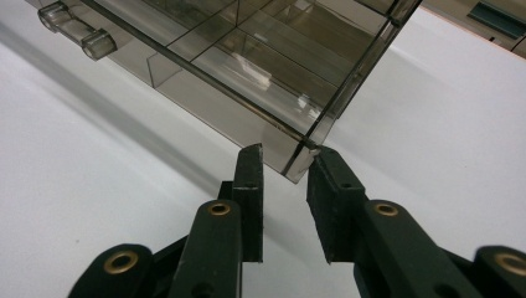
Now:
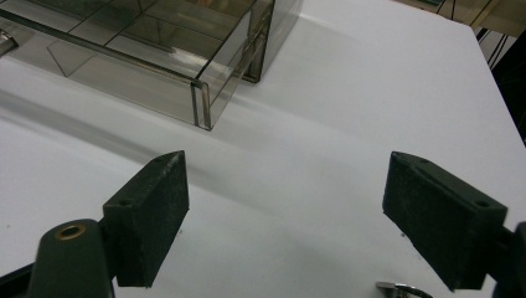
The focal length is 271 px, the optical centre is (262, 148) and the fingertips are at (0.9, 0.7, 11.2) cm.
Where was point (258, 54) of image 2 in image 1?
[350, 95]
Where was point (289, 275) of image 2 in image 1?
out of view
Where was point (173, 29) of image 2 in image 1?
[255, 43]
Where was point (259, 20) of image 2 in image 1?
[366, 64]
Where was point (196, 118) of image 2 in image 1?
[287, 169]
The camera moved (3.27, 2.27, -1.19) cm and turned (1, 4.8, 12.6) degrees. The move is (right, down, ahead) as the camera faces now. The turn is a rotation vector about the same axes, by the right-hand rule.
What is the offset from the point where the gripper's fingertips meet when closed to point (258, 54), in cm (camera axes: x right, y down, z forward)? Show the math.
Match in image 1: (350, 95)
Lens distortion: small
Corrected for the turn = (350, 95) rotated by (-1, -4.8, -12.6) degrees = (313, 86)
Disparity in x = 313 - 258 = 55 px
Pixels from centre = 313 - 262 = 51 px
Depth = (focal length * move right - pixels from centre * move ahead) / disparity = (271 * 3.27 - 51 * (-1.19)) / 55 = (886.17 - (-60.69)) / 55 = 946.86 / 55 = 17.2 cm
Right of the camera = (x - centre x) * depth / focal length = (258 - 262) * 17.2 / 271 = -0.3 cm
Down from the camera = (y - centre y) * depth / focal length = (54 - 148) * 17.2 / 271 = -6.0 cm
From the fingertips = (right, down, depth) - fingertips = (-0.3, -6.0, 17.2) - (0.9, 0.7, 11.2) = (-1.2, -6.7, 6.0) cm
Between the fingers? no
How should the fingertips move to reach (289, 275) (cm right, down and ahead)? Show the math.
Match in image 1: out of view, so can't triangulate
Estimated depth: about 12.0 cm
Right of the camera = (x - centre x) * depth / focal length = (289 - 262) * 12.0 / 271 = 1.2 cm
Down from the camera = (y - centre y) * depth / focal length = (275 - 148) * 12.0 / 271 = 5.6 cm
From the fingertips = (right, down, depth) - fingertips = (1.2, 5.6, 12.0) - (0.9, 0.7, 11.2) = (0.3, 4.9, 0.8) cm
Between the fingers? no
